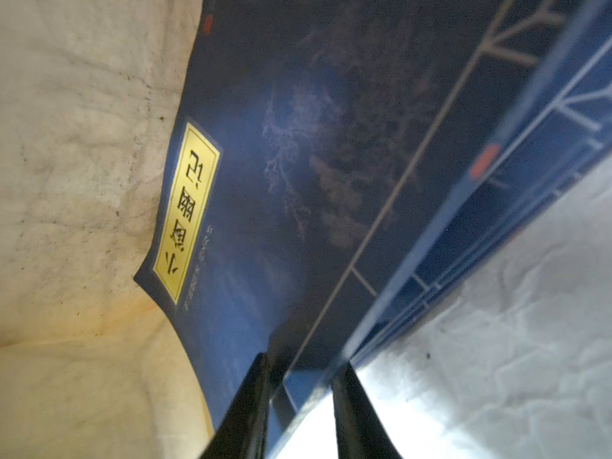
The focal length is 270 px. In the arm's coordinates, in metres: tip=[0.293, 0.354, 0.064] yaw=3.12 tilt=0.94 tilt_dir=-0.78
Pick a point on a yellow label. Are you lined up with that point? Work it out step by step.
Yellow label: at (198, 163)
Going straight down, the gripper lands at: (373, 343)
Gap right in the picture ~ -0.058 m
Gap up in the picture ~ 0.079 m
Picture right, in the arm's axes = (cos(yaw), sin(yaw)) = (cos(3.12), sin(3.12)) = (-1.000, 0.022)
Picture up, in the arm's axes = (-sin(yaw), cos(yaw)) = (-0.022, -1.000)
Move = gap right * picture right + gap up * picture up = -0.058 * (-1.000, 0.022) + 0.079 * (-0.022, -1.000) = (0.056, -0.080) m
New position = tip + move = (0.293, 0.354) + (0.056, -0.080) = (0.349, 0.274) m
Length of the move = sqrt(0.056**2 + (-0.080)**2) = 0.098 m
Lined up (within 0.02 m)? 0.098 >= 0.02, so no
